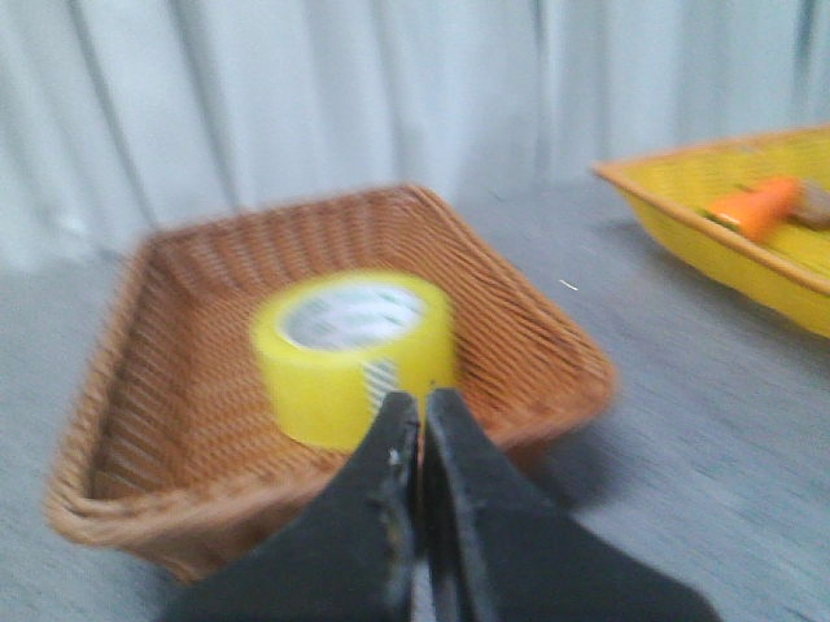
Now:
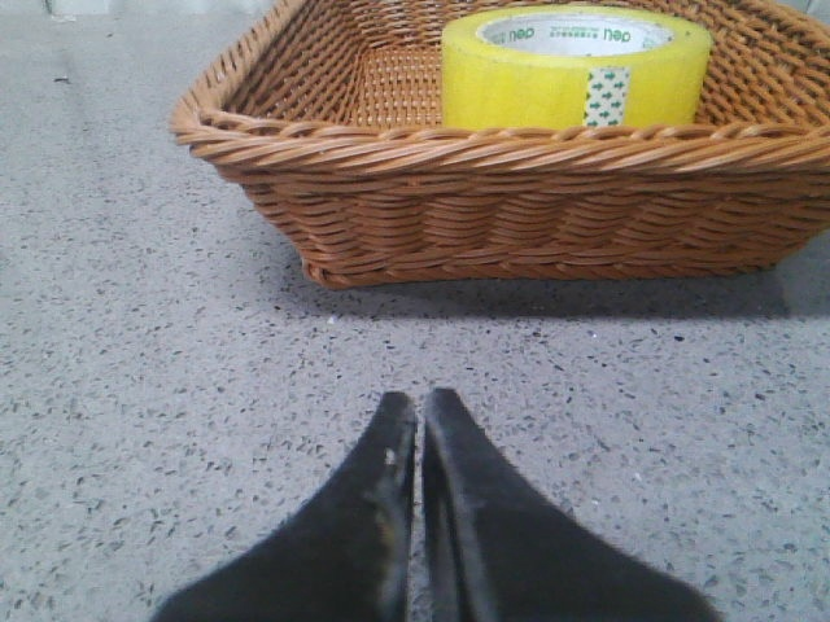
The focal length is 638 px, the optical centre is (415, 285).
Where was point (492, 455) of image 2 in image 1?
on the gripper
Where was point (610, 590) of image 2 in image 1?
on the gripper
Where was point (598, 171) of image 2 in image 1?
hidden
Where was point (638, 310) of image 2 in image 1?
hidden
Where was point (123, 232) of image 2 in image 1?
[4, 570]
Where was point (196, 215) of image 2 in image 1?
hidden
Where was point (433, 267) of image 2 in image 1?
hidden
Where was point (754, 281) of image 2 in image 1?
hidden
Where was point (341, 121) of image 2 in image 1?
[184, 397]
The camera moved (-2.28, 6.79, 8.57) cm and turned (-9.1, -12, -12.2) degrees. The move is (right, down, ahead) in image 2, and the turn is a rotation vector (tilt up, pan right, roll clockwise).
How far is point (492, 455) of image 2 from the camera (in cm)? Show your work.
Match in image 1: it moves with the camera, so can't triangulate
Estimated depth ≈ 8.7 cm
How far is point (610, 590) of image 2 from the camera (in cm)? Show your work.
Match in image 1: it moves with the camera, so can't triangulate
Estimated depth ≈ 5.4 cm
